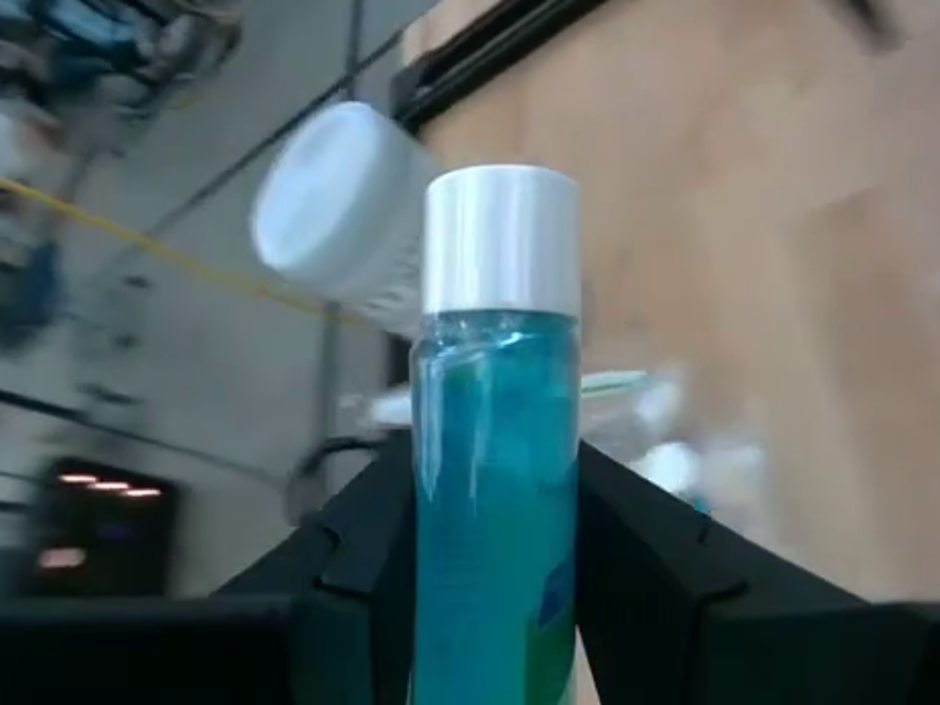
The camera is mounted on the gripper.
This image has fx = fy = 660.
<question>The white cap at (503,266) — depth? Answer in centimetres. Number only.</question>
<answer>8.2</answer>
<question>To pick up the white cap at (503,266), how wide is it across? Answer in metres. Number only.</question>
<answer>0.020</answer>
